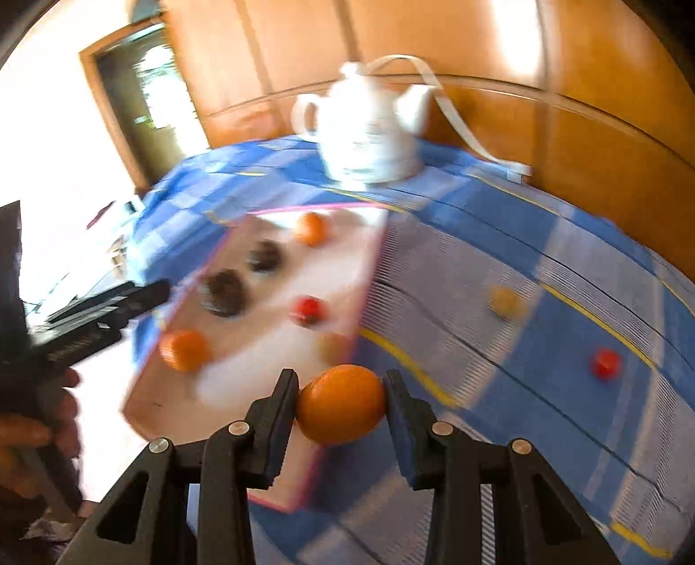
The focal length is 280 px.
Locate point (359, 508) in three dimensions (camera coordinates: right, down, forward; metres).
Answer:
(0.009, 0.134, 0.123)

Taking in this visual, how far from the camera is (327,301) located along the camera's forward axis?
24.8 centimetres

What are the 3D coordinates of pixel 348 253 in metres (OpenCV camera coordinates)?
(0.001, -0.030, 0.289)

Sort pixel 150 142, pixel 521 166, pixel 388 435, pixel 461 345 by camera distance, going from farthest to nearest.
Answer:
pixel 150 142, pixel 521 166, pixel 461 345, pixel 388 435

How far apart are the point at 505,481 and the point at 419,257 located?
231 millimetres

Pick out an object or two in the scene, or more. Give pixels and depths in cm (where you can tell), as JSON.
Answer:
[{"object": "yellow fruit", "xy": [504, 301], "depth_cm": 19.6}, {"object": "red fruit", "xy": [606, 364]}]

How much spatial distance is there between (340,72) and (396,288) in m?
0.549

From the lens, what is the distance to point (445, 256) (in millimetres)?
265

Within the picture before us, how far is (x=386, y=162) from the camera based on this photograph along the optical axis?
0.364 meters

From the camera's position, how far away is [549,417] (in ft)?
0.459

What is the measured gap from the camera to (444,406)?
0.543 feet

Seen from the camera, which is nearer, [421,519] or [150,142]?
[421,519]

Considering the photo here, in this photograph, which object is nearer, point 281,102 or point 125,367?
point 125,367

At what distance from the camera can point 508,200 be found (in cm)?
32.2

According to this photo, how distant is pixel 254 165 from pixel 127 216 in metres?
1.725

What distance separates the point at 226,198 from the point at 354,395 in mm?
462

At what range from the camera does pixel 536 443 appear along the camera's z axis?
0.130m

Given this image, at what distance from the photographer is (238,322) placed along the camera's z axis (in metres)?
0.250
